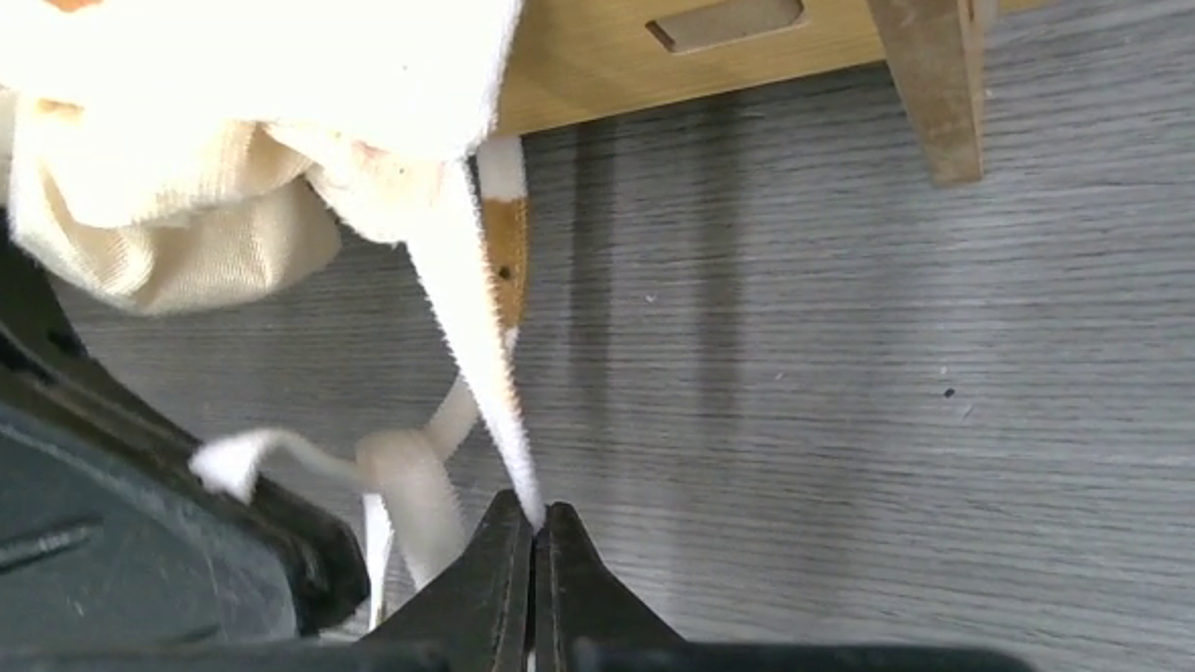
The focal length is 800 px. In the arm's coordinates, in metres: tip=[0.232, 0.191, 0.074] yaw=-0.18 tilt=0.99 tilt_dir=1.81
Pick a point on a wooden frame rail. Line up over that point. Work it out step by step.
Wooden frame rail: pixel (709, 27)
Where the gripper would land: (664, 493)
Gap right in the image: about 0.040 m
Gap up in the image: about 0.077 m
Image right, in the arm's axes = (cos(yaw), sin(yaw)) = (cos(-0.18), sin(-0.18)) = (0.984, -0.179)
Image up, in the arm's axes = (-sin(yaw), cos(yaw)) = (0.179, 0.984)
Move = gap right * image right + gap up * image up = 0.040 * (0.984, -0.179) + 0.077 * (0.179, 0.984) = (0.053, 0.069) m
New position = tip + move = (0.232, 0.191) + (0.053, 0.069) = (0.285, 0.260) m
Distance to move = sqrt(0.053^2 + 0.069^2) = 0.087 m
Lined up before moving (within 0.02 m)? 0.087 >= 0.02, so no
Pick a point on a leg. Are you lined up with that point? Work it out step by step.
Leg: pixel (922, 57)
Where the gripper would land: (664, 493)
Gap right in the image: about 0.068 m
Gap up in the image: about 0.066 m
Image right, in the arm's axes = (cos(yaw), sin(yaw)) = (cos(-0.18), sin(-0.18)) = (0.984, -0.179)
Image up, in the arm's axes = (-sin(yaw), cos(yaw)) = (0.179, 0.984)
Move = gap right * image right + gap up * image up = 0.068 * (0.984, -0.179) + 0.066 * (0.179, 0.984) = (0.079, 0.053) m
New position = tip + move = (0.232, 0.191) + (0.079, 0.053) = (0.311, 0.244) m
Distance to move = sqrt(0.079^2 + 0.053^2) = 0.095 m
Lined up (within 0.02 m)? 0.095 >= 0.02, so no
